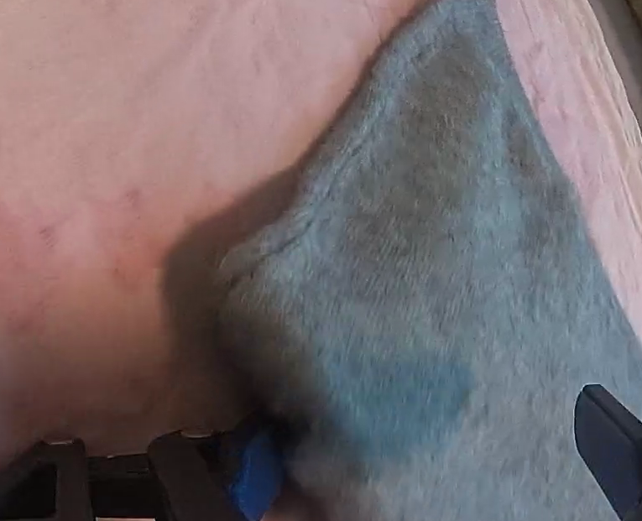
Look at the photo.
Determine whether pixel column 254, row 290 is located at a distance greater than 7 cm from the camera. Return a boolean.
true
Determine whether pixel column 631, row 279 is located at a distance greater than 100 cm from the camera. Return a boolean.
false
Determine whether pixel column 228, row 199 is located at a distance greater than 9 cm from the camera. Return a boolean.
true
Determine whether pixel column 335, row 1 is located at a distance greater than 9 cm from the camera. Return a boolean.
true
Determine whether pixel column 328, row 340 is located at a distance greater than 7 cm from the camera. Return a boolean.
true
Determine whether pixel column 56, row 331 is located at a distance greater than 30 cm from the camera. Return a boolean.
false
